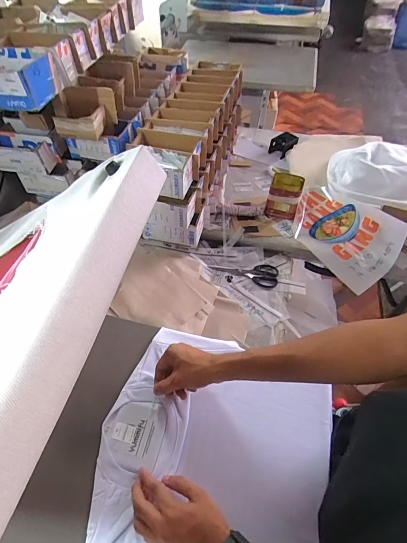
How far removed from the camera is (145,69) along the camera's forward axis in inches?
42.15

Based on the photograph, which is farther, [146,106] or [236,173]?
[236,173]

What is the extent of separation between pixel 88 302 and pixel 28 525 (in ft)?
1.358

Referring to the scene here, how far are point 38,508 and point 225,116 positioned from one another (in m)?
0.980

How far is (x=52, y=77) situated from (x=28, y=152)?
0.201 meters

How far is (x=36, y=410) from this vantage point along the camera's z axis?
0.598 feet

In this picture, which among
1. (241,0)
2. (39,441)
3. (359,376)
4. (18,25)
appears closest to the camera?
(39,441)

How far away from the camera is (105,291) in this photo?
0.782ft

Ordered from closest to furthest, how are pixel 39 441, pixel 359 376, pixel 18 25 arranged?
pixel 39 441, pixel 359 376, pixel 18 25

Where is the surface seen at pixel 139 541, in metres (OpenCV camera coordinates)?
(-0.088, 0.366, 0.428)

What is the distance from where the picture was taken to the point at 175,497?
442mm

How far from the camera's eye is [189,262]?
2.834 feet

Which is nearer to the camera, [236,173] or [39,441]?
[39,441]

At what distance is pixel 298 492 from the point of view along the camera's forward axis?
0.480 metres

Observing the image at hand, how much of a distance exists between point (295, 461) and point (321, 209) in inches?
27.67

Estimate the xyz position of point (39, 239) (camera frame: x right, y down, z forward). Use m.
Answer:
(-0.158, -0.031, 0.298)

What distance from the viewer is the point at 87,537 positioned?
42.6 cm

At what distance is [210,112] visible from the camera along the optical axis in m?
0.857

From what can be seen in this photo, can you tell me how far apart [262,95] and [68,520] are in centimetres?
151.2

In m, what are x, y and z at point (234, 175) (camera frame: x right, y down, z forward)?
(0.096, -0.318, 1.083)

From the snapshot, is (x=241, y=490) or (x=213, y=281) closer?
(x=241, y=490)

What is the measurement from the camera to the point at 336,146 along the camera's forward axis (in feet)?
3.779

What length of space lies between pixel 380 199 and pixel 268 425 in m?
0.723
